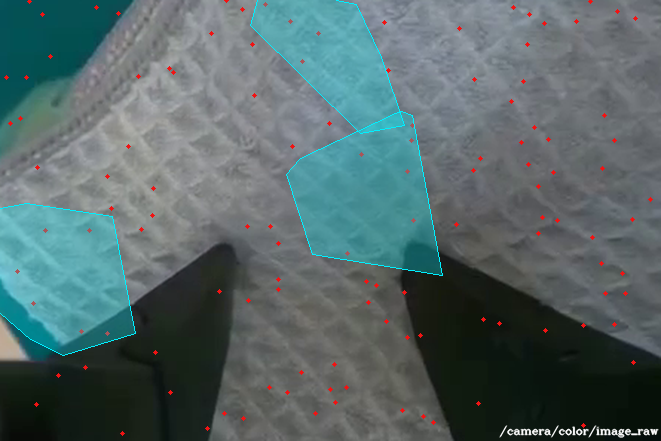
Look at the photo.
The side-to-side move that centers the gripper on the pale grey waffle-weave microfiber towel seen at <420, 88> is 0.7 in right.
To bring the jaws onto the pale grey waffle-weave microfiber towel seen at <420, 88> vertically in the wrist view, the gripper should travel 1.6 in up.
